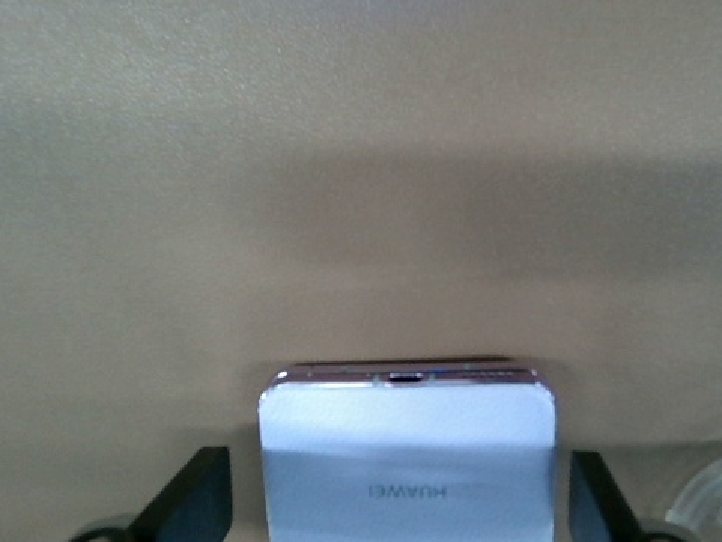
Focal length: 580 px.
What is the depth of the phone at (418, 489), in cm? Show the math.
Real size ≈ 7.5 cm
Endpoints: (265, 489), (554, 489)
Size in the image = 554 - 265 = 289 px
Depth = focal length × real size / size in the image = 580 × 7.5 / 289 = 15.1 cm
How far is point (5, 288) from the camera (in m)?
0.151
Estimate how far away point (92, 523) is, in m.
0.164
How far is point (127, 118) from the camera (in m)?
0.143
